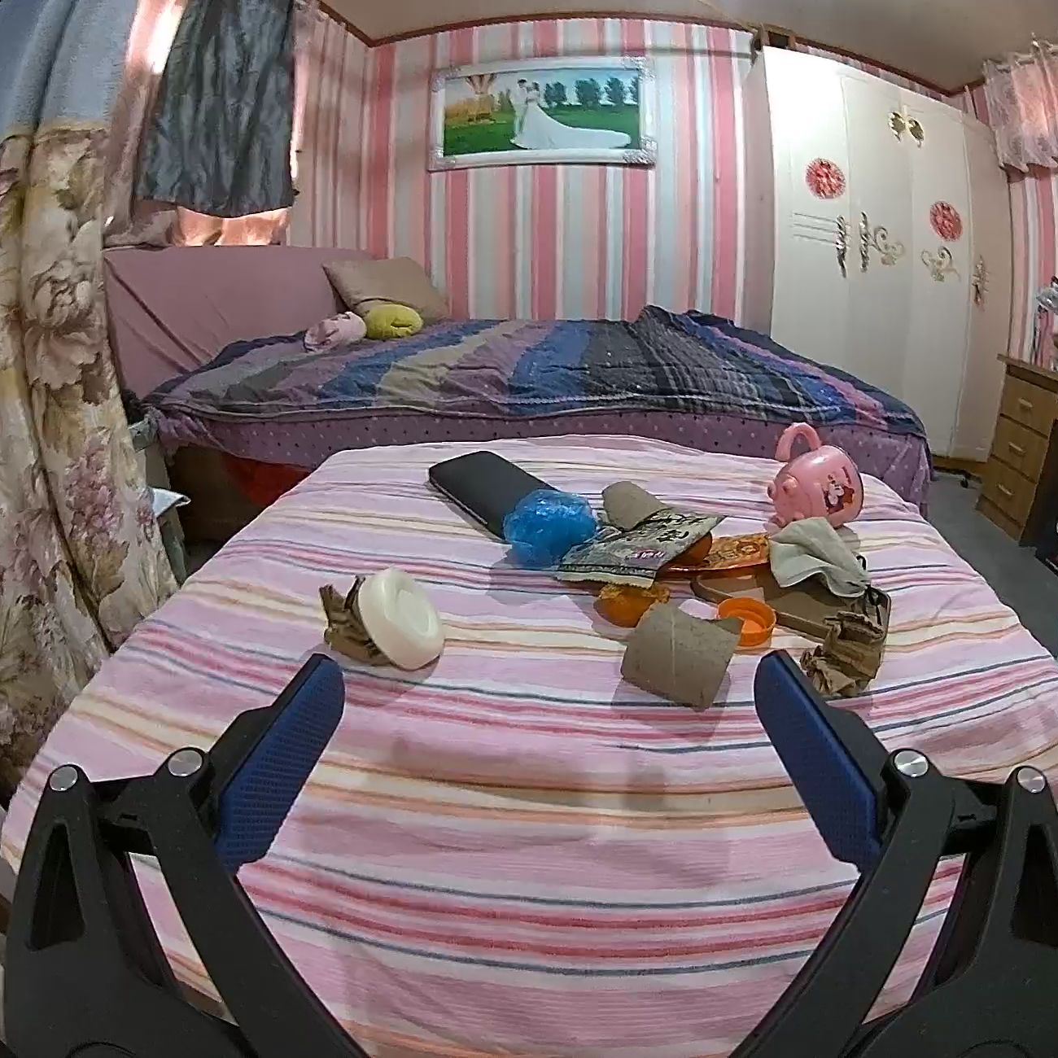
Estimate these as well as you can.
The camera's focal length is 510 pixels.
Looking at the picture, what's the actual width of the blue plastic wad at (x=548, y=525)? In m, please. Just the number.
0.070

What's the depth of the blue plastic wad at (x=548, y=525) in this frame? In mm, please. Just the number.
359

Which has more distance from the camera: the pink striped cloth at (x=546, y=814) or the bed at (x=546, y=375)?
bed

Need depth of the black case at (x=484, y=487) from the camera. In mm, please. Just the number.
474

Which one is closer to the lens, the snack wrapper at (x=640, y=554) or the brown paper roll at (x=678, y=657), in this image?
brown paper roll

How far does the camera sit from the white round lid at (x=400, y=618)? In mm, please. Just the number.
268

